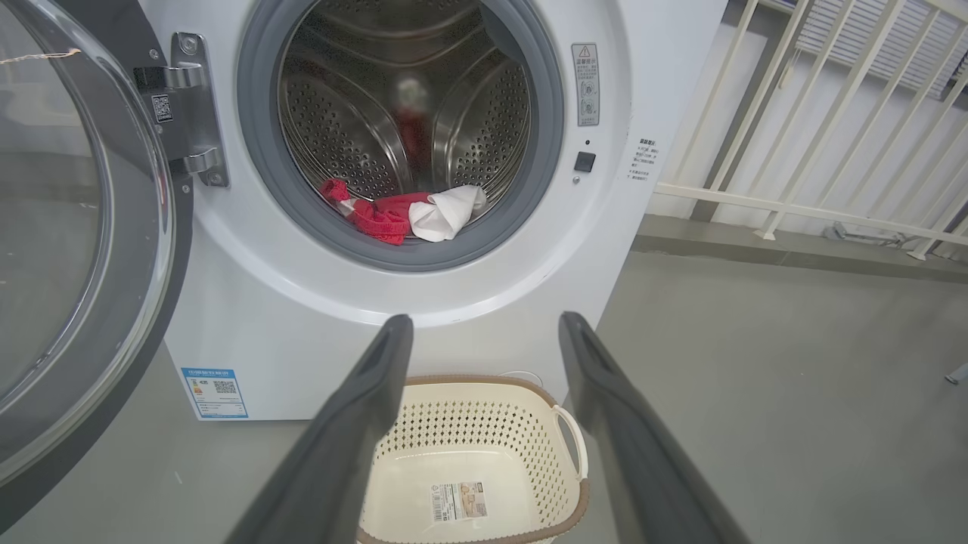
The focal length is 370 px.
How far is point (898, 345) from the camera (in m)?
1.194
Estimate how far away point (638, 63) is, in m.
0.379
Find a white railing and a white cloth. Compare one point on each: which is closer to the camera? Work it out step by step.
White railing: pixel (851, 197), depth ~ 165.4 cm
White cloth: pixel (439, 217), depth ~ 53.0 cm
Depths: 53.0 < 165.4
Answer: white cloth
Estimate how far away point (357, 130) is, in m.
0.726
